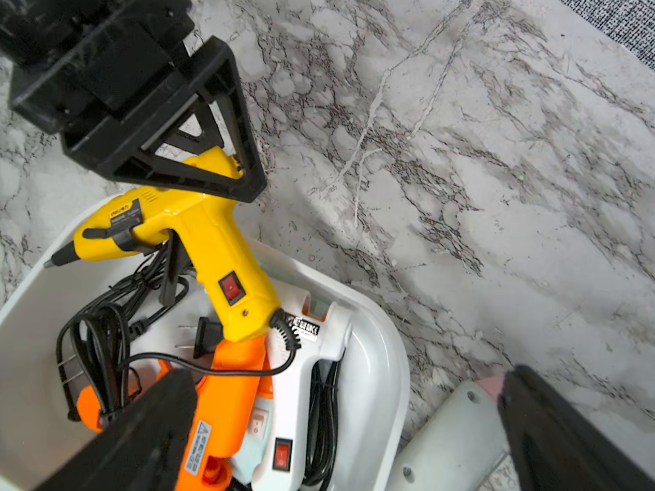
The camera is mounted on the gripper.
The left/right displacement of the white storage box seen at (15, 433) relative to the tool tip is 208mm left.
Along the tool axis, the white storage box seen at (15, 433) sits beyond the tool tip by 66mm.
